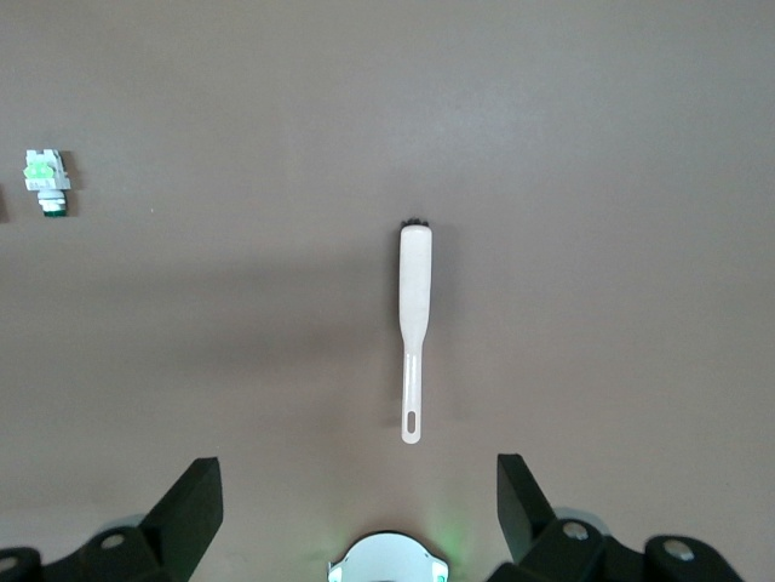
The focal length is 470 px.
how much do we shift the wrist sideways to center the fingers on the small brush at column 415, row 233
Answer in cm. Leave out the unit. Count right as positive. +4.6
in my own camera frame should I move up or down so I'm pointing straight at the small brush at column 415, row 233 up
